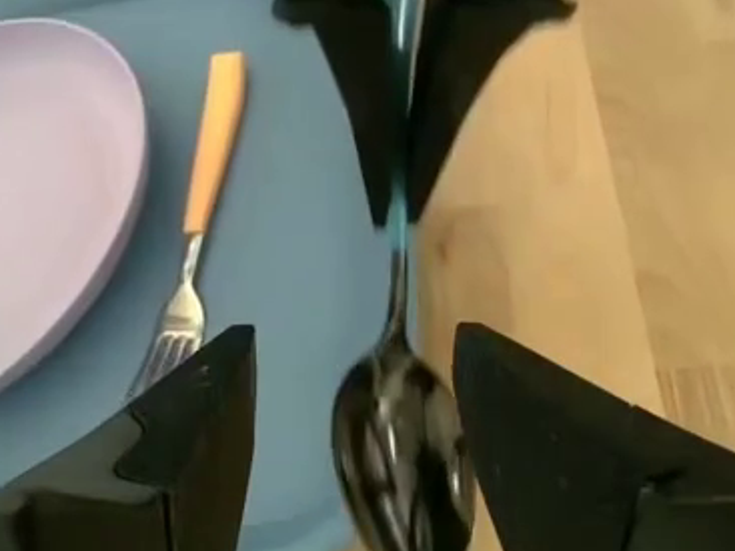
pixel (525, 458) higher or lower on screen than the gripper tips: lower
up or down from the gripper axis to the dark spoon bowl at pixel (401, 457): down
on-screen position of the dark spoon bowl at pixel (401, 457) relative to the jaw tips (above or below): below
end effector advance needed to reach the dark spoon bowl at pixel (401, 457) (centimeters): 2.7
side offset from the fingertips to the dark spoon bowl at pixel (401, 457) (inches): 0.5 right
